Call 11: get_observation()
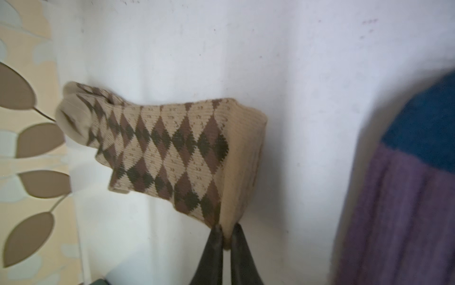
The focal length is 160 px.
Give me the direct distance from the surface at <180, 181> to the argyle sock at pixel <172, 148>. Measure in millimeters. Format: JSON {"value_mm": 27}
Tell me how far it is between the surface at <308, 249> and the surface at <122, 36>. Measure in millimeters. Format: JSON {"value_mm": 244}
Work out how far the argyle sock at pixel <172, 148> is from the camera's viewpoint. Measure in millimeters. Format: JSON {"value_mm": 134}
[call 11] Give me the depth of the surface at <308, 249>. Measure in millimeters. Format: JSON {"value_mm": 87}
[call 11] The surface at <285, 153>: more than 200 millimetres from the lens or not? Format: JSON {"value": false}
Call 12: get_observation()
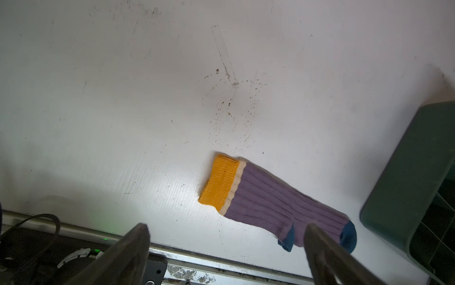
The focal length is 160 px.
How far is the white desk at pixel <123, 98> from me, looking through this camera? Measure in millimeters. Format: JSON {"value_mm": 217}
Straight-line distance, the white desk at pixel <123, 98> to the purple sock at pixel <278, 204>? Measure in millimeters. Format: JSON {"value_mm": 288}
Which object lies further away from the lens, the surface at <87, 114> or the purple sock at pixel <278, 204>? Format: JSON {"value": "purple sock at pixel <278, 204>"}
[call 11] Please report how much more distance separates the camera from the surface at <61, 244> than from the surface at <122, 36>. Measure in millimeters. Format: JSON {"value_mm": 254}
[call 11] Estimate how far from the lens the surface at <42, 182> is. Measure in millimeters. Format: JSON {"value_mm": 391}
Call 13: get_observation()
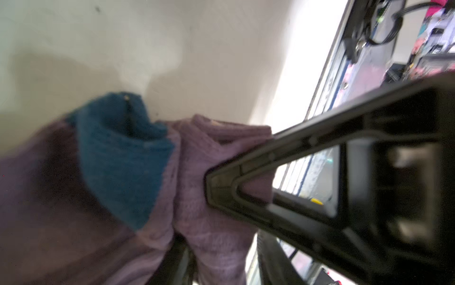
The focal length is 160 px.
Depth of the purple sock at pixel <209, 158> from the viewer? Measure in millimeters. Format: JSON {"value_mm": 73}
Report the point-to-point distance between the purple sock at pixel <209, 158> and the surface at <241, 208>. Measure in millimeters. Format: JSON {"value_mm": 28}
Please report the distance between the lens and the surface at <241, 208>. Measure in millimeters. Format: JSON {"value_mm": 76}
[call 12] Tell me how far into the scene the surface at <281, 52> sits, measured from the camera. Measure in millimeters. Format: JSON {"value_mm": 264}
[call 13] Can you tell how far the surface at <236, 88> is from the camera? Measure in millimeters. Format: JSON {"value_mm": 98}
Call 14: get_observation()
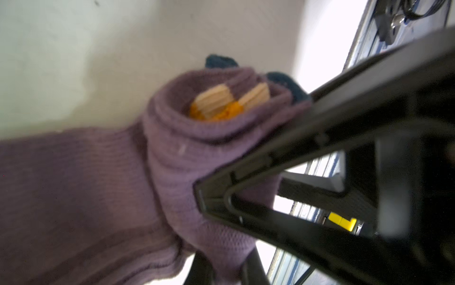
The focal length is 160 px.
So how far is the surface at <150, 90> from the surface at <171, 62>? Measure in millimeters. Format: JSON {"value_mm": 14}
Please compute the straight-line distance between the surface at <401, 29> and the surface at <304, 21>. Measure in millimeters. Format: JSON {"value_mm": 214}
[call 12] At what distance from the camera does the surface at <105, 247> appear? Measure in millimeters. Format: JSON {"value_mm": 223}
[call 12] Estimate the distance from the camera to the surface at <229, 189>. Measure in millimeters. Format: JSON {"value_mm": 257}
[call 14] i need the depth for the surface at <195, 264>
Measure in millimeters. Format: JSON {"value_mm": 64}
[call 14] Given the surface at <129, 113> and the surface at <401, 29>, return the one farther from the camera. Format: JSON {"value": "surface at <401, 29>"}
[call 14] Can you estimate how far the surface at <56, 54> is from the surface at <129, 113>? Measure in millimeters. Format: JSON {"value_mm": 24}
